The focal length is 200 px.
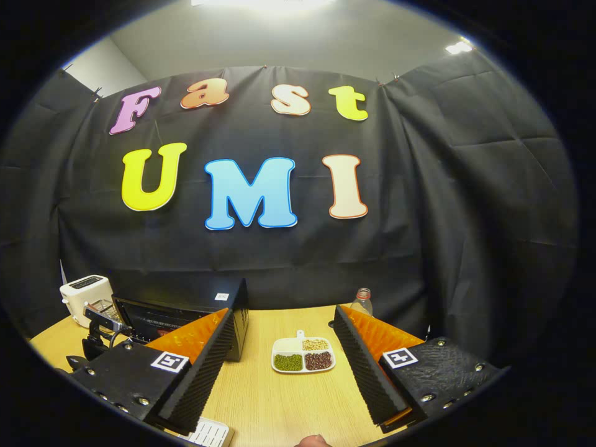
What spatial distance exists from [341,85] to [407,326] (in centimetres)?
137.8

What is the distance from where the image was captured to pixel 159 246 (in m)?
0.624

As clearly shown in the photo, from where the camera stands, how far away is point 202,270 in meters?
0.649

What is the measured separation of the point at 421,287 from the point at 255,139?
3.250ft

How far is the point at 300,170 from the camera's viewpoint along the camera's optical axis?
731 millimetres

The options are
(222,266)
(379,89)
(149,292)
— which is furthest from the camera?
(379,89)

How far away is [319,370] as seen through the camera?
1.067 feet

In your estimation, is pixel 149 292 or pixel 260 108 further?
pixel 260 108

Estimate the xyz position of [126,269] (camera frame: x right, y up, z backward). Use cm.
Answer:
(-71.6, -21.9, -58.3)

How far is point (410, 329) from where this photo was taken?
0.659 metres

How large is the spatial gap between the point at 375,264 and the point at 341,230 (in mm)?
216

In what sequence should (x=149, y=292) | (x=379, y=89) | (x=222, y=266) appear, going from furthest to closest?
(x=379, y=89)
(x=222, y=266)
(x=149, y=292)

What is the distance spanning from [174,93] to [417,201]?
133.2cm

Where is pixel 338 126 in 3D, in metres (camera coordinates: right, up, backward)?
(0.190, 0.491, -0.781)

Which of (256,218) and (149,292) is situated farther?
(256,218)

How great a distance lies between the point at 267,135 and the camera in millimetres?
720

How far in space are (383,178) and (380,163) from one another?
80 mm

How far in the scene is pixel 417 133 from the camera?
2.579 ft

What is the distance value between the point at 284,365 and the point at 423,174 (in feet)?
3.149

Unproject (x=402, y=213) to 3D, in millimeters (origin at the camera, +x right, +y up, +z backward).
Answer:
(458, 52, -783)

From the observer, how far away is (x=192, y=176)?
0.660m

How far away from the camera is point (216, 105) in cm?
68.6

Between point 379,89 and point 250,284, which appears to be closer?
point 250,284
